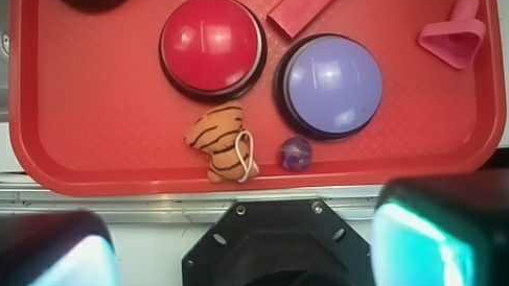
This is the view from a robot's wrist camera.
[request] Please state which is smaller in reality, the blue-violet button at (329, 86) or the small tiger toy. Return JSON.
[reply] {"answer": "small tiger toy"}
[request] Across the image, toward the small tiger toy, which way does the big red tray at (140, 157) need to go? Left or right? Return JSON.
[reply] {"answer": "right"}
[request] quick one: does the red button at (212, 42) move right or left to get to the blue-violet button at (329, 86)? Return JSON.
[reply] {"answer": "right"}
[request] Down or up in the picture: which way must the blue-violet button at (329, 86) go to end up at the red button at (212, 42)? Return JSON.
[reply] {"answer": "up"}
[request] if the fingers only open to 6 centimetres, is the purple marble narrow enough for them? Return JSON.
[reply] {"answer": true}
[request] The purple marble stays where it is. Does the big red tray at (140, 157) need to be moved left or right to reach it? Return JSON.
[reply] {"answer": "right"}
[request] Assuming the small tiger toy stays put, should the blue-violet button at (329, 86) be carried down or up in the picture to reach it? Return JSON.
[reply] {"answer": "down"}
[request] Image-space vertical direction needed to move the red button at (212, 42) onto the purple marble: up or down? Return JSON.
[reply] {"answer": "down"}
